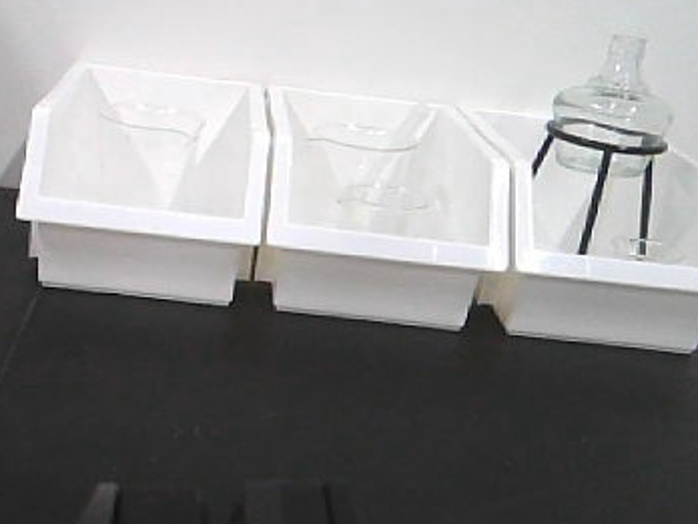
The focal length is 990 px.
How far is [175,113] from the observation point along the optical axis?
766 millimetres

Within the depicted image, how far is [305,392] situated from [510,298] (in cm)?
19.0

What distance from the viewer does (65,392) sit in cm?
51.5

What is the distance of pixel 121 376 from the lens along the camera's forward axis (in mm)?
541

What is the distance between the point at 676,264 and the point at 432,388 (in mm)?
246

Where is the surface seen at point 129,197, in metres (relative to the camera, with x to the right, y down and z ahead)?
(-0.165, -0.049, 0.739)

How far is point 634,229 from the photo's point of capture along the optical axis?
2.554 feet

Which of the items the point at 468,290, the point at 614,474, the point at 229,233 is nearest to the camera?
the point at 614,474

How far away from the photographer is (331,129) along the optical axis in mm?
756

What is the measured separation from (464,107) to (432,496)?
0.445 meters

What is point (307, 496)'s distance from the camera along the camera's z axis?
0.108 meters

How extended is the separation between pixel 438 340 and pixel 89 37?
375 mm

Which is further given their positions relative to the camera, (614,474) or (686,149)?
(686,149)

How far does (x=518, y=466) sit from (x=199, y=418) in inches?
6.56

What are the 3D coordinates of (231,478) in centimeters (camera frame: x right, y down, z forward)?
(-5.5, 10.3, 46.5)

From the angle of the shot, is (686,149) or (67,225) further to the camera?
(686,149)

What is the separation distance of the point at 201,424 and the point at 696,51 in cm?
55.8

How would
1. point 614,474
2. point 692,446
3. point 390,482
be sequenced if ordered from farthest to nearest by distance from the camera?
point 692,446 → point 614,474 → point 390,482

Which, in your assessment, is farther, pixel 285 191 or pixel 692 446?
pixel 285 191

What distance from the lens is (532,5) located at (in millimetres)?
827

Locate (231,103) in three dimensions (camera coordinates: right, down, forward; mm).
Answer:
(-93, -126, 792)

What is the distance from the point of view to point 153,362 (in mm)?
563

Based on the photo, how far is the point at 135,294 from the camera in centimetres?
65.0
